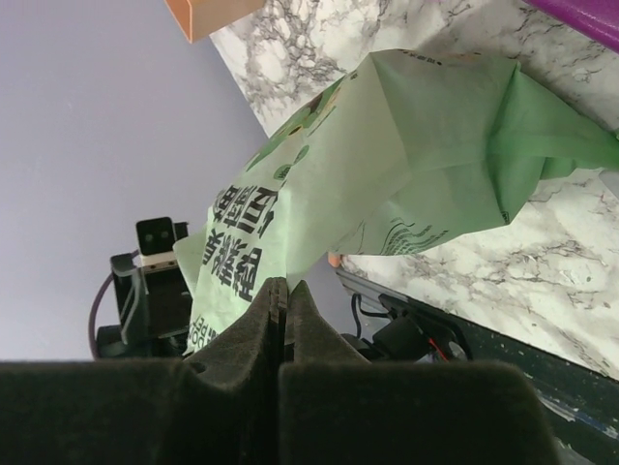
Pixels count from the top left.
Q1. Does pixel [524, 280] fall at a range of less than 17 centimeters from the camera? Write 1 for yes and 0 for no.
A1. 0

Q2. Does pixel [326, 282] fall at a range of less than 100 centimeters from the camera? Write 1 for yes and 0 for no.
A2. 1

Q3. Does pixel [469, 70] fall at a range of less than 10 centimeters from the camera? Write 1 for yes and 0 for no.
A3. 0

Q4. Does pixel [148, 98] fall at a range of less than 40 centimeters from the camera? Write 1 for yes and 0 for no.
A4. 0

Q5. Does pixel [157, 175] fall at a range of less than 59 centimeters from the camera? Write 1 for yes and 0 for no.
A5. 0

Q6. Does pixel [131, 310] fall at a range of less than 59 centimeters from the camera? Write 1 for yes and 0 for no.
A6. 1

